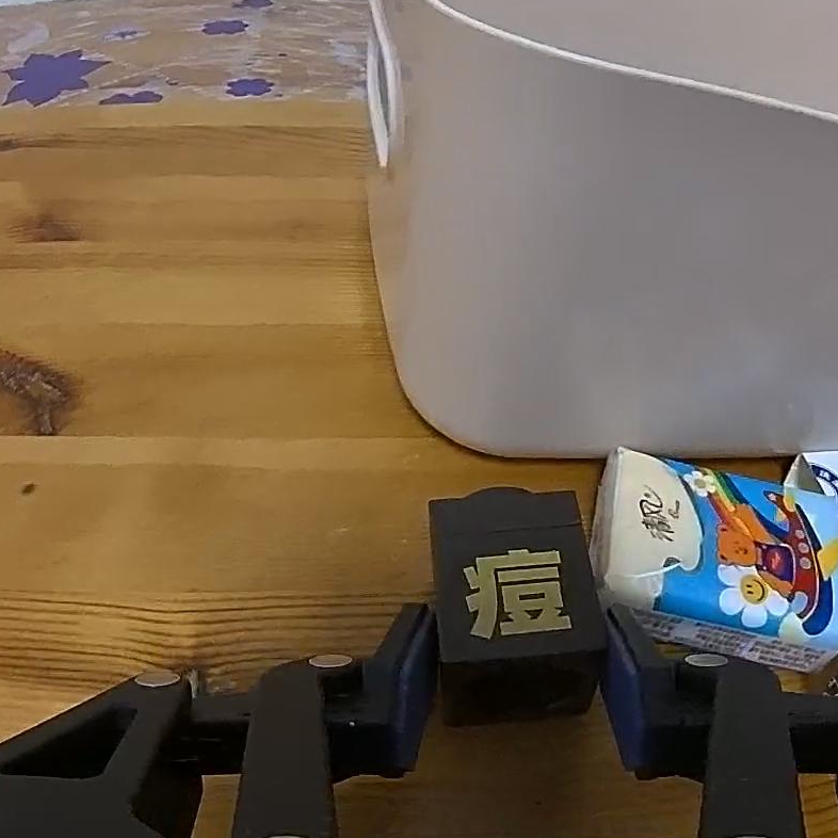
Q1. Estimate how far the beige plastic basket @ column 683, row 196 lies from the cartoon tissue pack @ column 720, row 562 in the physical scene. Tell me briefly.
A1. ~0.084 m

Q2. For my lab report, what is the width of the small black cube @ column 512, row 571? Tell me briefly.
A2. 0.029 m or so.

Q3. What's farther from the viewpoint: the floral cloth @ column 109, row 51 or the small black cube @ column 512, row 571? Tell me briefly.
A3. The more distant is the floral cloth.

